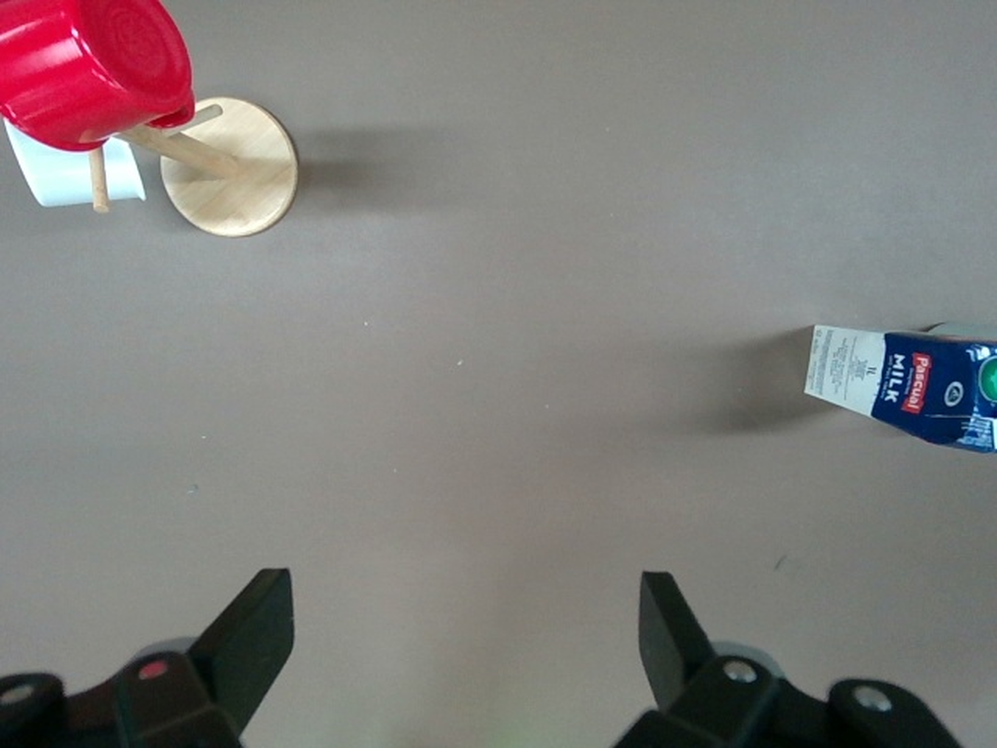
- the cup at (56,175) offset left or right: 30 centimetres left
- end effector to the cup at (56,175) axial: 26 centimetres
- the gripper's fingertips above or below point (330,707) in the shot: above
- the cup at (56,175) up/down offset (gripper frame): 18 centimetres up
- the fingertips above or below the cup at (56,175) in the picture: below
